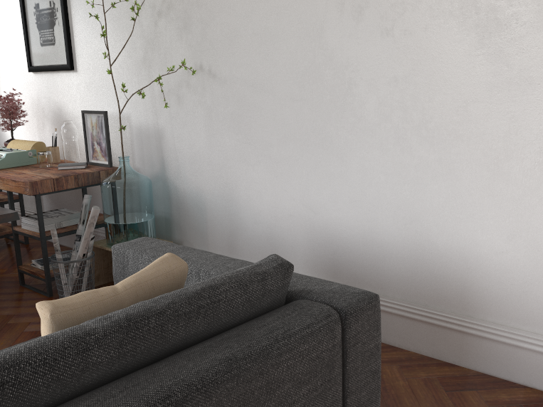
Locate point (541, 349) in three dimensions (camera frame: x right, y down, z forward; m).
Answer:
(1.12, 0.61, 2.60)

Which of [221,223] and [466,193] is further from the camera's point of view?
[221,223]

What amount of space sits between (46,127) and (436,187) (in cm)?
342

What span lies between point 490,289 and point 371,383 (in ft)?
3.19

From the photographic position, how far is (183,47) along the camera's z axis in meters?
3.79

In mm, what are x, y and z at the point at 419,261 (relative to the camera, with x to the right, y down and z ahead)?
(694, 272, 2946)

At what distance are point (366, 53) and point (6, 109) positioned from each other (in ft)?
10.2

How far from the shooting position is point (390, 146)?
2.95m

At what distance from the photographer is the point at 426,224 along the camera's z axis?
2.89 m

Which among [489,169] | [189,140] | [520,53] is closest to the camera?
[520,53]

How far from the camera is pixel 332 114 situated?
10.3 feet

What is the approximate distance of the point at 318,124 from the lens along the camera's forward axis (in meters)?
3.21

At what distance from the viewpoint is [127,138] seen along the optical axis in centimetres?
435

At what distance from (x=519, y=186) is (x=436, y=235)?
1.47 feet

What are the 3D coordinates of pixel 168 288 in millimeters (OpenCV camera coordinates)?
(-297, 245, 1811)

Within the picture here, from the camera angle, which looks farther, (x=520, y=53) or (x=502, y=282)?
(x=502, y=282)

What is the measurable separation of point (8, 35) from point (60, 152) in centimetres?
110

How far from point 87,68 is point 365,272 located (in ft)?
8.46

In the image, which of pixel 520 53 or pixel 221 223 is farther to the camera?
pixel 221 223

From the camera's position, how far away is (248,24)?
341 cm

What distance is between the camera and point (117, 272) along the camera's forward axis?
2678 mm

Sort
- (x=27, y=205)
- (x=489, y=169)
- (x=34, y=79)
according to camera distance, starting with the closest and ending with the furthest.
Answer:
1. (x=489, y=169)
2. (x=34, y=79)
3. (x=27, y=205)

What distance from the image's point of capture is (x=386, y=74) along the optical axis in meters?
2.89
